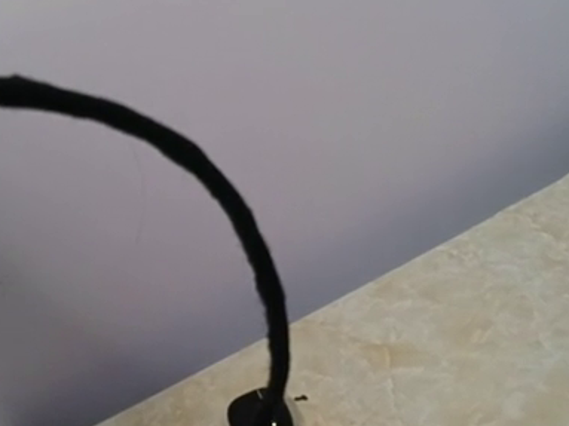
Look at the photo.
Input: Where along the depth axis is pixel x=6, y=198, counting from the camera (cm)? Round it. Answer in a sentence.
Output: In camera coordinates, pixel x=6, y=198 has a depth of 56 centimeters.
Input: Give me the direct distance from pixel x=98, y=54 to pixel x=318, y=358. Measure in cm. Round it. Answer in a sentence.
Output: From pixel x=98, y=54 to pixel x=318, y=358 it is 29 centimeters.
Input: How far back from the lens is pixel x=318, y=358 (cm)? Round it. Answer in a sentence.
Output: Looking through the camera, pixel x=318, y=358 is about 61 centimeters away.
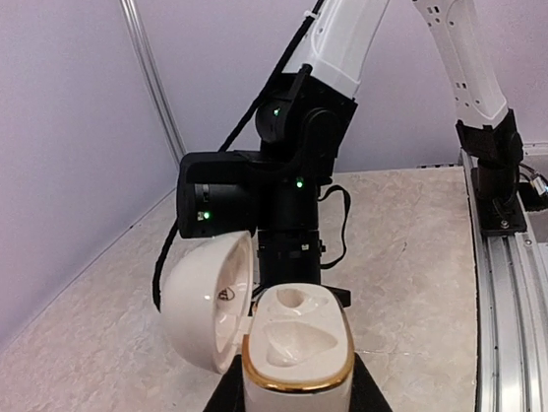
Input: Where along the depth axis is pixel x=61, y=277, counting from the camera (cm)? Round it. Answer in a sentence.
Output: In camera coordinates, pixel x=61, y=277 has a depth of 64 centimeters.
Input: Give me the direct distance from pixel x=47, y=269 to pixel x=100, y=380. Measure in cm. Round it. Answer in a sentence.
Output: From pixel x=47, y=269 to pixel x=100, y=380 it is 35 centimeters.
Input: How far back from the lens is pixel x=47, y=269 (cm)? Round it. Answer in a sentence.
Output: Looking through the camera, pixel x=47, y=269 is about 61 centimeters away.
